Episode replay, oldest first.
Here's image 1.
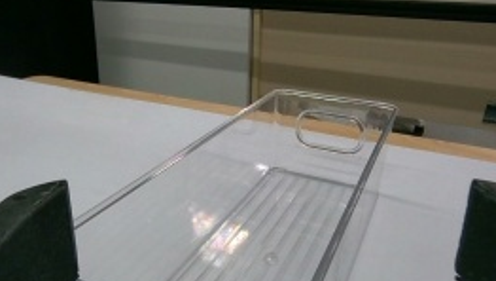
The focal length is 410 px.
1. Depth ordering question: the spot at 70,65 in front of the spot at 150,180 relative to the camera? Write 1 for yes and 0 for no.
0
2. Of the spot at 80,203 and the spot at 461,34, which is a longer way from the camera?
The spot at 461,34
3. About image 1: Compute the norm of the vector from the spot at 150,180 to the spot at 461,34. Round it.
1.3 meters
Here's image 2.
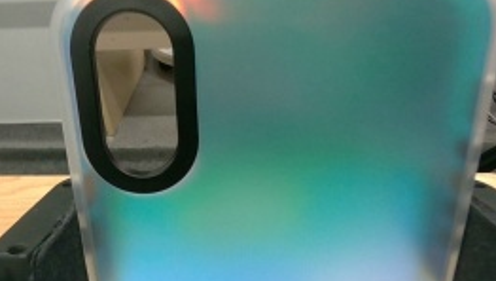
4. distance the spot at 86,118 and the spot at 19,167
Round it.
1.5 meters
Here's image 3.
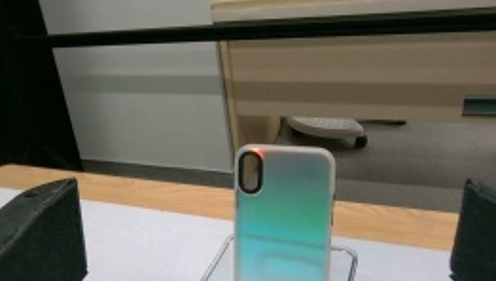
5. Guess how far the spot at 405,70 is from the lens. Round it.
1.3 meters
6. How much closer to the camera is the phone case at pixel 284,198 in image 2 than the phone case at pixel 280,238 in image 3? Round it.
0.2 meters
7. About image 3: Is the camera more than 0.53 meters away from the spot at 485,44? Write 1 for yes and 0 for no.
1
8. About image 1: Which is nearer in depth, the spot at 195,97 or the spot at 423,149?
The spot at 423,149
